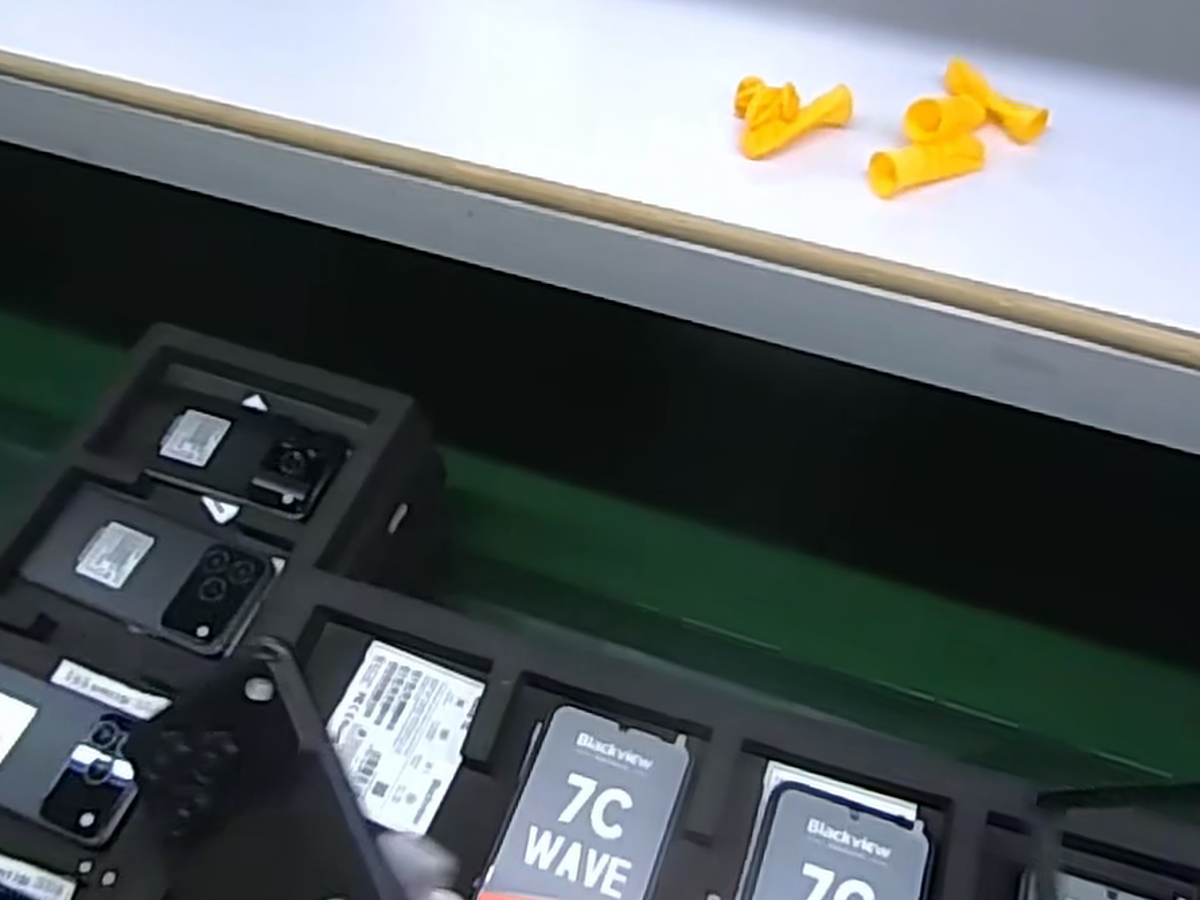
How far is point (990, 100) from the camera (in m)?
0.47
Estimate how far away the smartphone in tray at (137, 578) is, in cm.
63.9
